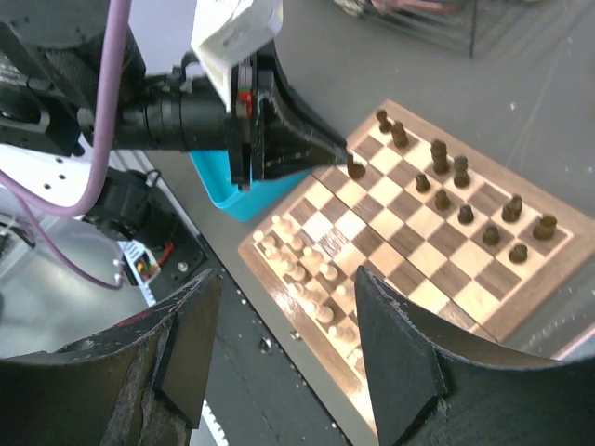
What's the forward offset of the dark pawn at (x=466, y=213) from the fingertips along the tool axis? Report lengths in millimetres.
166 millimetres.

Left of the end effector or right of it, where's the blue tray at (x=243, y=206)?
Left.

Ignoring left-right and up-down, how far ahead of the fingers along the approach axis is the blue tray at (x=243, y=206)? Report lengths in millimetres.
267 millimetres.

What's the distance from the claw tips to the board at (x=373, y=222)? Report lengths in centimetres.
29.0 centimetres.

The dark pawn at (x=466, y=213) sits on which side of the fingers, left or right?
Right.

